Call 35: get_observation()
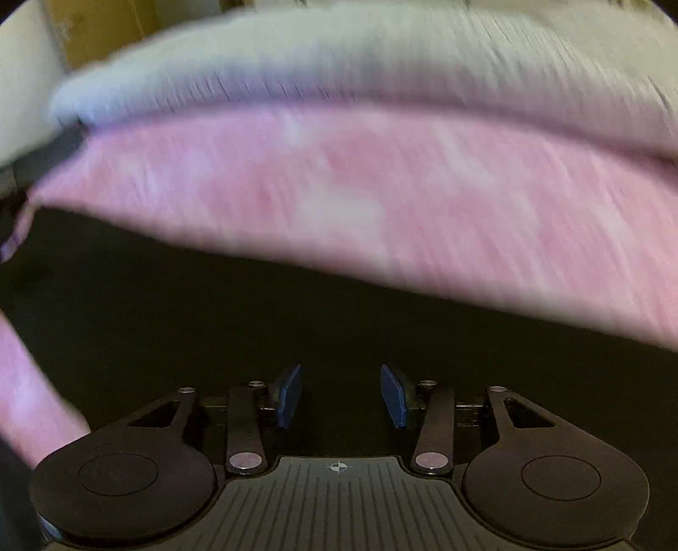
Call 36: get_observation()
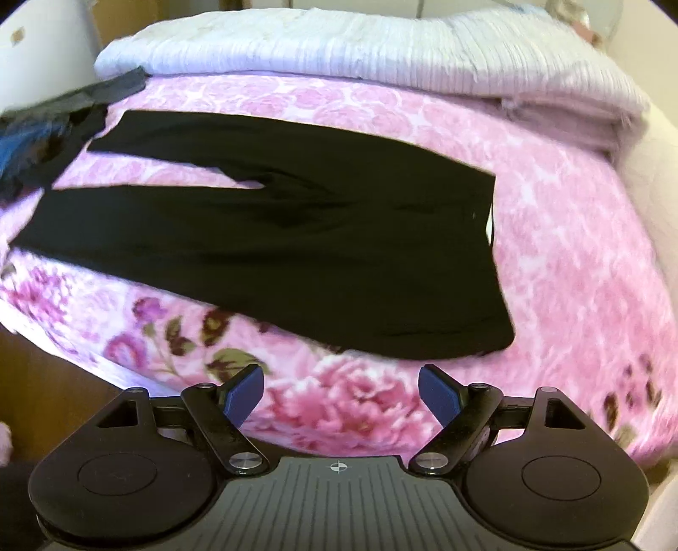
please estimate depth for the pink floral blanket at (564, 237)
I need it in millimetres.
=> around 519 mm
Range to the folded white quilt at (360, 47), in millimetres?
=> around 680 mm
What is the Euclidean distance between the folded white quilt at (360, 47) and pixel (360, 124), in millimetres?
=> around 293 mm
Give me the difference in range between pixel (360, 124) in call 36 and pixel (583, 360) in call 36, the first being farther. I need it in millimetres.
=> around 243 mm
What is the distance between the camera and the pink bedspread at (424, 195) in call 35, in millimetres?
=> around 236 mm
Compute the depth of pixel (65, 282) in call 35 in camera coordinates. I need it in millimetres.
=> around 217 mm
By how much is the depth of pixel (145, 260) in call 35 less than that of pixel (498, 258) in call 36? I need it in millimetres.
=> 266 mm
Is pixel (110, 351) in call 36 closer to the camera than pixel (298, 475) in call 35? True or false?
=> false
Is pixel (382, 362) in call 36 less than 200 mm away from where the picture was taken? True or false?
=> false
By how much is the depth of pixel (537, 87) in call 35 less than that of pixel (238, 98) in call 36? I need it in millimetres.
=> 436 mm
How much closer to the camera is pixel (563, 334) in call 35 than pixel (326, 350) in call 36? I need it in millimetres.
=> 257 mm
